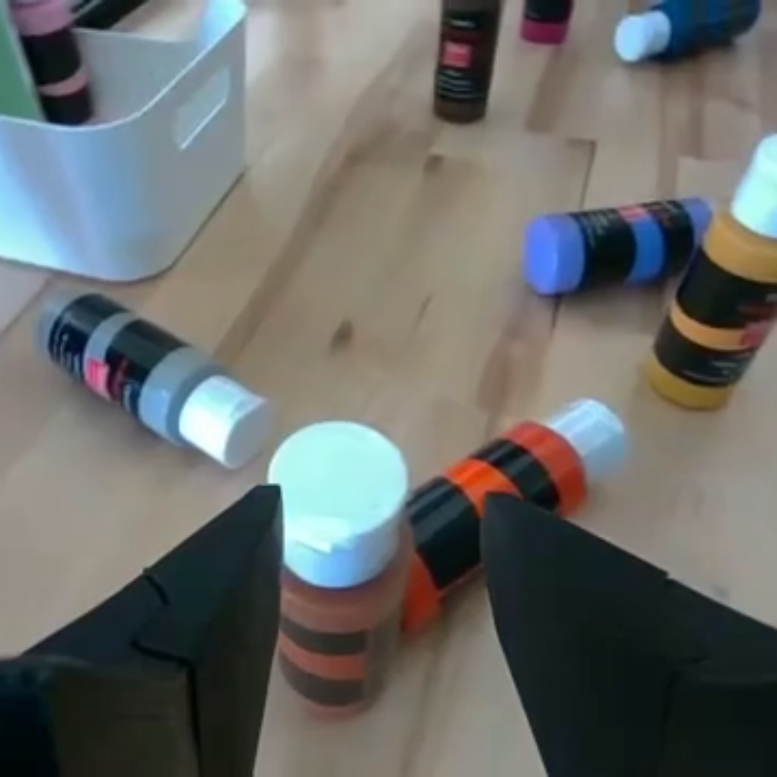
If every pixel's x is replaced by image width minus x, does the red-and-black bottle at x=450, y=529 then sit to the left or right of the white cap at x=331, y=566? left
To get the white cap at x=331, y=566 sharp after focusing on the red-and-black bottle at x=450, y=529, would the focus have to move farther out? no
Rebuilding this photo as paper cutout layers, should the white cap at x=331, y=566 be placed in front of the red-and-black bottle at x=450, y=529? yes
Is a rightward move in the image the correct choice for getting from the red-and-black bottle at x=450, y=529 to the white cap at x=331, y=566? no
